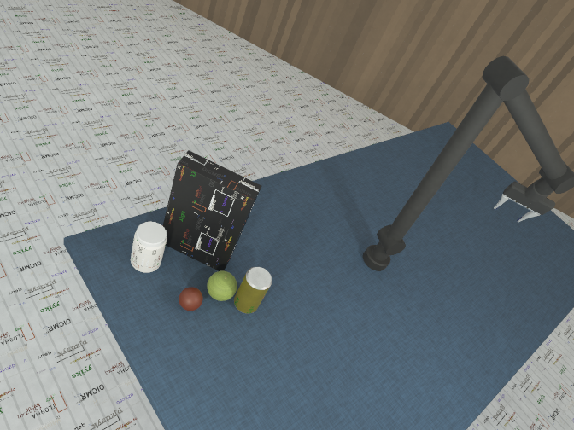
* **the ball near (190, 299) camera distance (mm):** 1067
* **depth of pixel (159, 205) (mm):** 2272
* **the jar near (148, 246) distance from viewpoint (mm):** 1055
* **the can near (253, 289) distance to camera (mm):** 1074
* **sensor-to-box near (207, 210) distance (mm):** 1072
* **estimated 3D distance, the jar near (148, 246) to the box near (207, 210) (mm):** 162
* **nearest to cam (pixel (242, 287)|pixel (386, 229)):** pixel (242, 287)
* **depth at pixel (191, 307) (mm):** 1073
